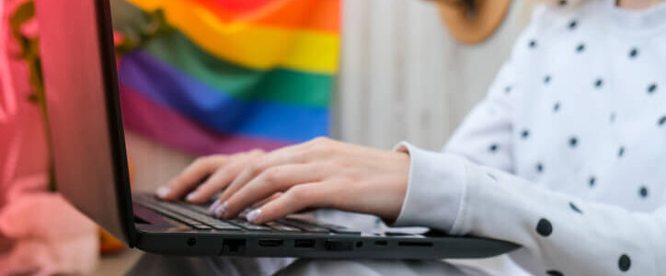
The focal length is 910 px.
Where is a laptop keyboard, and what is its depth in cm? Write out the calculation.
Position in the image: (234, 224)
Edges: (136, 202), (359, 234)
Size in the image = sqrt((359 - 136)^2 + (234 - 202)^2) = 225 px
Real size: about 14.0 cm
Distance from the camera = focal length * real size / size in the image = 910 * 14.0 / 225 = 56.6 cm
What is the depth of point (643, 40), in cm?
75.4
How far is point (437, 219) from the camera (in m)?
0.55
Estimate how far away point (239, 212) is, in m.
0.58
